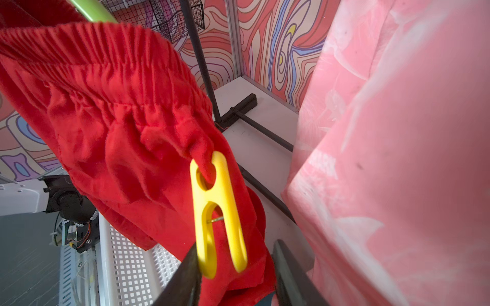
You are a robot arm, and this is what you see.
Q: how far should the hand go to the side and up or down to be in front of the glossy yellow clothespin at pixel (218, 195)
(A) 9 mm to the left / 35 mm down
(B) 9 mm to the left / 35 mm up
A: B
